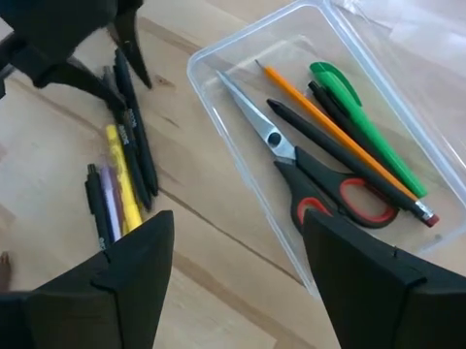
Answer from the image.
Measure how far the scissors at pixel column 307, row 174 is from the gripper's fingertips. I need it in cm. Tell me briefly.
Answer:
Around 15.5cm, I'd say.
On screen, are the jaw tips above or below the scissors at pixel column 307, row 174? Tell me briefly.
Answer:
The jaw tips appear below the scissors at pixel column 307, row 174 in the photo.
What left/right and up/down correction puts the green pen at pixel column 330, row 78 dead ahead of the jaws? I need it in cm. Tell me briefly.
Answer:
Move the gripper 8.5cm right and 4.0cm up.
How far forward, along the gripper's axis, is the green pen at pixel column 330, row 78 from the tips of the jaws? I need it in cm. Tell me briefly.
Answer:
17.8cm in the pointing direction.
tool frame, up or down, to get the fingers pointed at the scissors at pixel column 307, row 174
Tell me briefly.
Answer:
Shift down.
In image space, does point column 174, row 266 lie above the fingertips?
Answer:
No.
